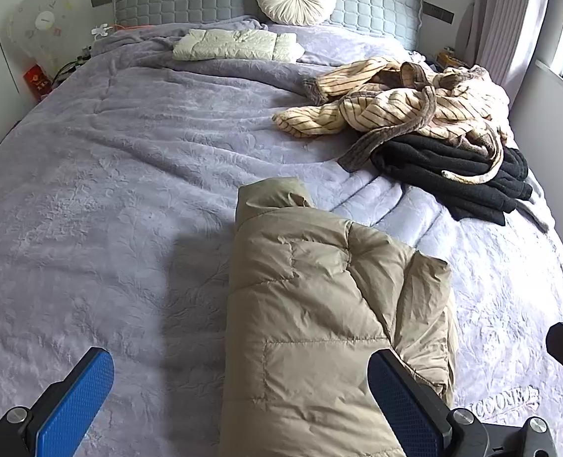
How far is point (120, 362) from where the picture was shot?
13.58 inches

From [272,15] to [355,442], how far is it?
1.693 metres

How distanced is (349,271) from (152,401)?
29.4cm

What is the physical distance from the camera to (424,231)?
1.800ft

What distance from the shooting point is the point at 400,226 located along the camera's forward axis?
542 mm

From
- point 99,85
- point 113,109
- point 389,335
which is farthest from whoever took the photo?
point 99,85

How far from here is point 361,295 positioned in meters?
0.336

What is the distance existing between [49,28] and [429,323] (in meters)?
2.169

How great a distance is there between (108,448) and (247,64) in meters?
1.081

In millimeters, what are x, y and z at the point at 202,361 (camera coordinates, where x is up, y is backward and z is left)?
(-173, -363, 100)

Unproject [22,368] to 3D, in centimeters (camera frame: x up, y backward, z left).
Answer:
(-20.4, -29.9, 38.5)

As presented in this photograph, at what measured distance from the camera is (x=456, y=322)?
40.4 cm

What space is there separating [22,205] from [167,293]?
1.515 ft

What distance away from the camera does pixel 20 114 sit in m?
1.276

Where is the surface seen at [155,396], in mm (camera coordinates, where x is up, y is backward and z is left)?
(-212, -322, 155)

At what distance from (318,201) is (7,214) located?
69.8cm

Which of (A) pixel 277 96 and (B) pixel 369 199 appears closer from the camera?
(B) pixel 369 199

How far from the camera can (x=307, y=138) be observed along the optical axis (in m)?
0.722

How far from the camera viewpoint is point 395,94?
28.22 inches

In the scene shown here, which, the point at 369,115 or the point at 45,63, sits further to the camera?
the point at 45,63

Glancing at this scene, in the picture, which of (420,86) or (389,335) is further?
(420,86)

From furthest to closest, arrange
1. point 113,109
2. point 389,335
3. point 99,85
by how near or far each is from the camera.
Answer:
point 99,85 > point 113,109 > point 389,335

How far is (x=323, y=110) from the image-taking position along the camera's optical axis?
0.745 metres
